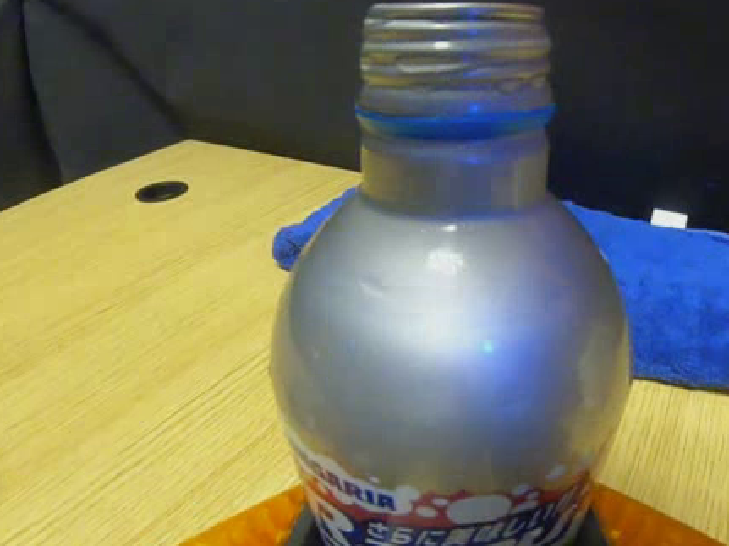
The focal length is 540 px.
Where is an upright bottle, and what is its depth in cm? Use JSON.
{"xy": [450, 347], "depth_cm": 6.9}
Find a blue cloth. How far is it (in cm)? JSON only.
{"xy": [707, 310], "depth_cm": 23.5}
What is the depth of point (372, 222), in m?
0.08
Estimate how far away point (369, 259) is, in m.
0.07
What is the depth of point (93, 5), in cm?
44.2
